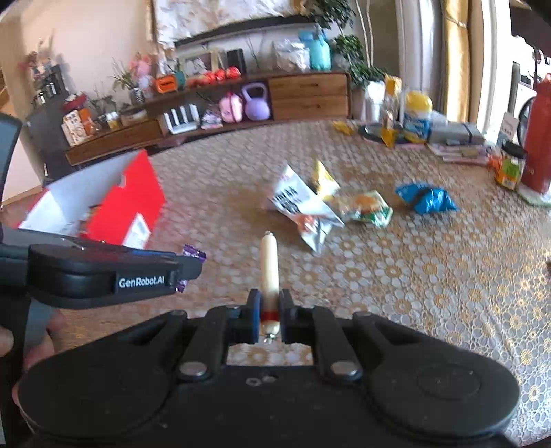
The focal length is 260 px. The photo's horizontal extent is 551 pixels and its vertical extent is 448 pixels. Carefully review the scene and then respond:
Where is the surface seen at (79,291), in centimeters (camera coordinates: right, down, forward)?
(-7.7, 2.3, 8.1)

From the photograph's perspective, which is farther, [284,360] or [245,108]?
[245,108]

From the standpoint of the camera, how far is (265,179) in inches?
17.44

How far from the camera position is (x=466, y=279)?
0.235 meters

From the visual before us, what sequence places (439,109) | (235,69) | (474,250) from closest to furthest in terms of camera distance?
(474,250)
(439,109)
(235,69)

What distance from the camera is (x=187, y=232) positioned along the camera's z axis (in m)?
0.368

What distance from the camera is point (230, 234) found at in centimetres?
35.0

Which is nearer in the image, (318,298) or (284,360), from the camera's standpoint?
(284,360)

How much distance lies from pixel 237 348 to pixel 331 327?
176 millimetres

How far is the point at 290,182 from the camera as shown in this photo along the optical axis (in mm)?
350

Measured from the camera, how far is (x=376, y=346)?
0.214 ft

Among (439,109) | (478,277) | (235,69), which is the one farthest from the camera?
(235,69)

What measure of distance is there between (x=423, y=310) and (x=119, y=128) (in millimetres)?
2204

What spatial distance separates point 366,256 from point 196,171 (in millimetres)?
384

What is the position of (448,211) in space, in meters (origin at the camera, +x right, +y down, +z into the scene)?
(0.271, -0.036, 0.320)

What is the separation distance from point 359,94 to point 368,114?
0.522 ft

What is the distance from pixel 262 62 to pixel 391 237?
185.9 cm

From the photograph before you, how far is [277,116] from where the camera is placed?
62.32 inches

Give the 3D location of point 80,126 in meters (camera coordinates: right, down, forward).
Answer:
(-1.767, -1.009, 1.741)

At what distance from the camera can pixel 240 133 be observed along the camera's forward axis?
0.634 metres

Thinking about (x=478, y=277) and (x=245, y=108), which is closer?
(x=478, y=277)

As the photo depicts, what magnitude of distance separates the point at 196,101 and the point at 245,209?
5.643 ft

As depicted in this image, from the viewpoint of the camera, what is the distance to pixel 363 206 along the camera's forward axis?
1.004 feet
